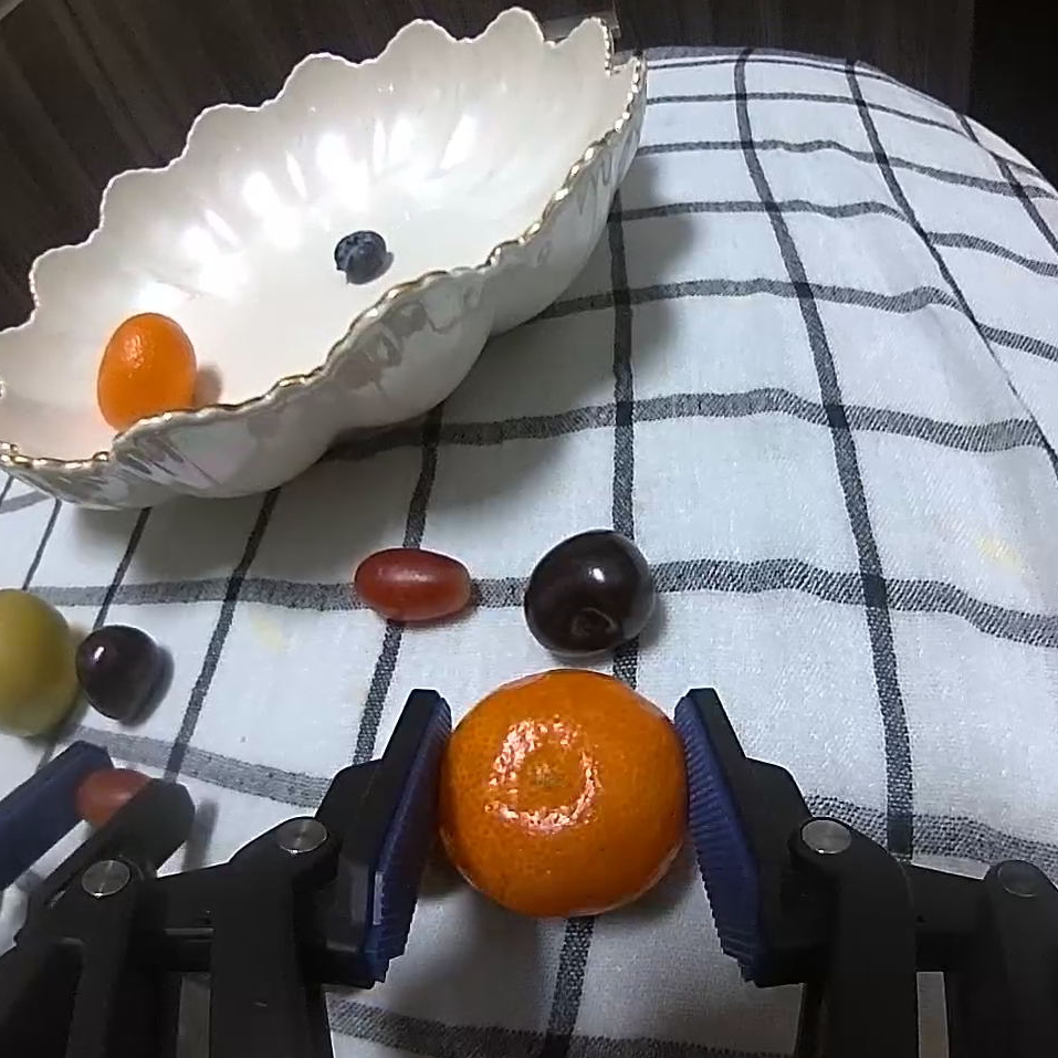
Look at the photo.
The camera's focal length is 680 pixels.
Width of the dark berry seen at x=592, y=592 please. 0.028 metres
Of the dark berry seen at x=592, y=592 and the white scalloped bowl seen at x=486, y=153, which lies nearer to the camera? the dark berry
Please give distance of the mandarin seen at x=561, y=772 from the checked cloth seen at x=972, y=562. 0.105 metres
